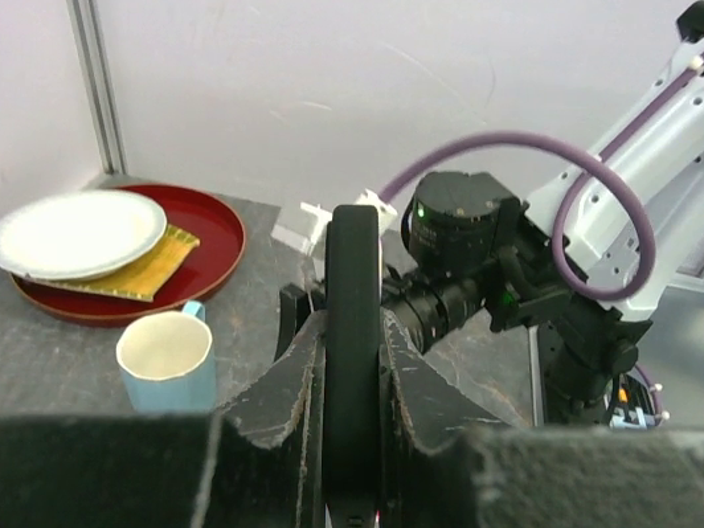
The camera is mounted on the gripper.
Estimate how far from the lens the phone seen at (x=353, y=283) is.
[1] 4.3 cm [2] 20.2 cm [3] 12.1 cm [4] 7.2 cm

3

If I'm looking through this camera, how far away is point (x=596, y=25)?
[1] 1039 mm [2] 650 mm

2

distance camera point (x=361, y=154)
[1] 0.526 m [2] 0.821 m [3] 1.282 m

2

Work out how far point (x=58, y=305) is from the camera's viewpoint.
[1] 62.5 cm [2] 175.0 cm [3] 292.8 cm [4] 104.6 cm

1

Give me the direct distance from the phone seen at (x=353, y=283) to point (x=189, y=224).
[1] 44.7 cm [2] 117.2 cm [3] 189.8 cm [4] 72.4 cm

4

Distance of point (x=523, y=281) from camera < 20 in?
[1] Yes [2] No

1

